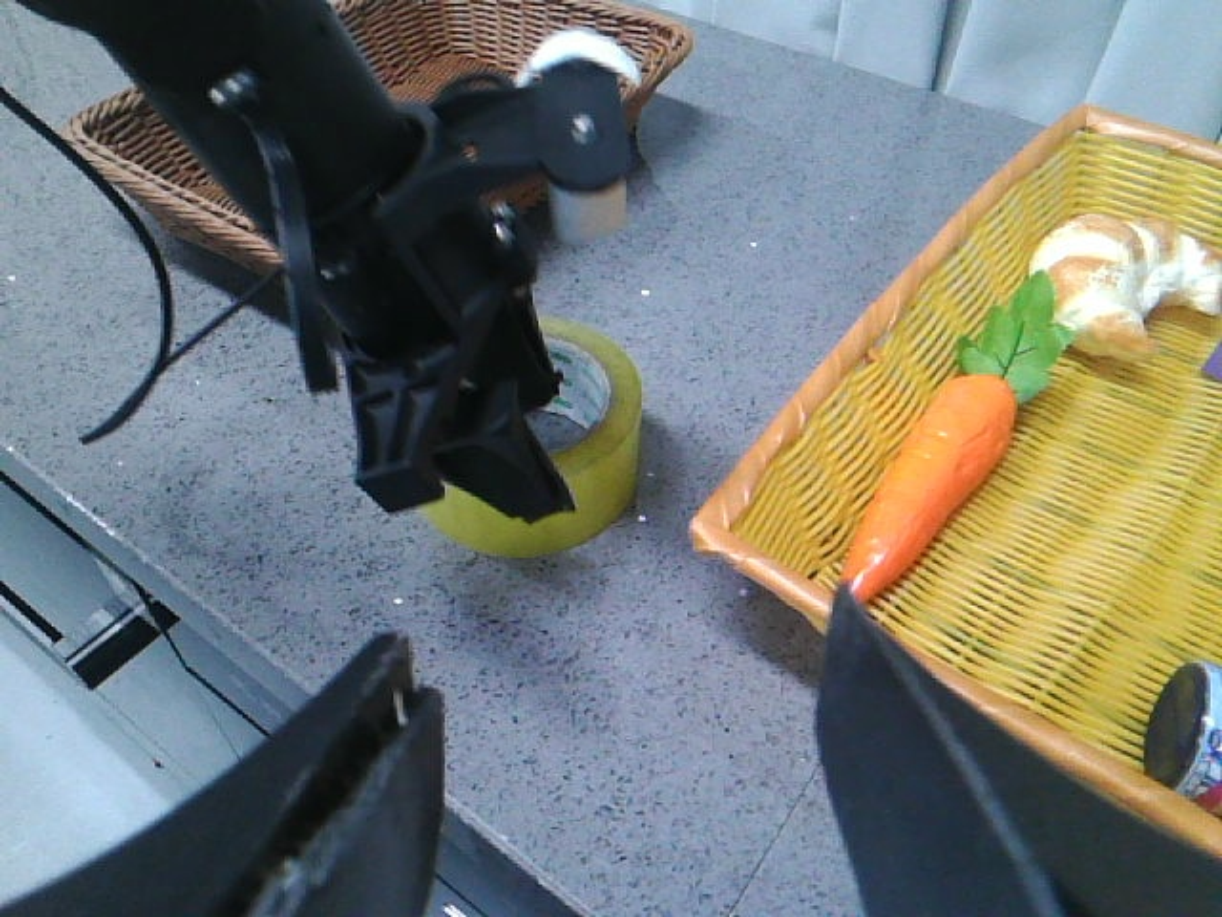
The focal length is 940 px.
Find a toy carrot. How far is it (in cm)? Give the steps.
Location: (957, 444)
Edges: (920, 417), (997, 463)
Size in the image = √((997 − 920)² + (463 − 417)²) = 90 px
Actual size ≈ 3.8 cm
Depth = focal length × actual size / size in the image = 940 × 3.8 / 90 = 39.7 cm
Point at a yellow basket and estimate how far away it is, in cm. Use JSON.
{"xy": [1062, 597], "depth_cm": 39.1}
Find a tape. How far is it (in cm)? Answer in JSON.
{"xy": [600, 390], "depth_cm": 43.3}
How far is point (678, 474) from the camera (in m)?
0.449
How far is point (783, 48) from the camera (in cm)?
77.6
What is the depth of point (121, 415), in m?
0.458
